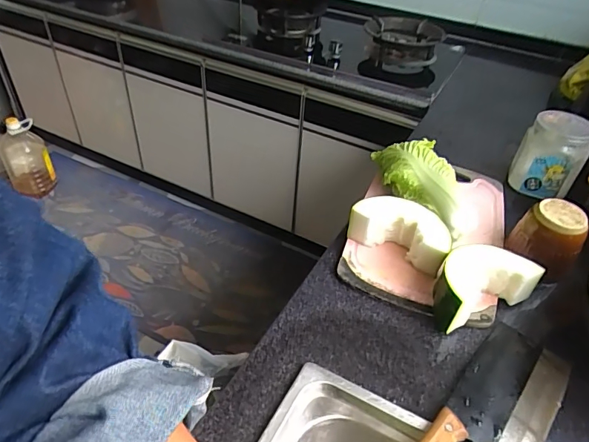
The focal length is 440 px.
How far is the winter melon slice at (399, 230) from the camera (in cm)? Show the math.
Endpoints: (351, 207), (450, 251)
Physical size: about 16.8 cm
Size in pixels = sqrt((450 - 351)^2 + (251 - 207)^2) = 108 px
Distance = focal length * physical size / size in pixels = 440 * 16.8 / 108 = 68.4 cm
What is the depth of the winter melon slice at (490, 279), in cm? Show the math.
Endpoints: (435, 317), (545, 270)
Physical size: about 16.8 cm
Size in pixels = sqrt((545 - 435)^2 + (317 - 270)^2) = 120 px
Distance = focal length * physical size / size in pixels = 440 * 16.8 / 120 = 61.6 cm
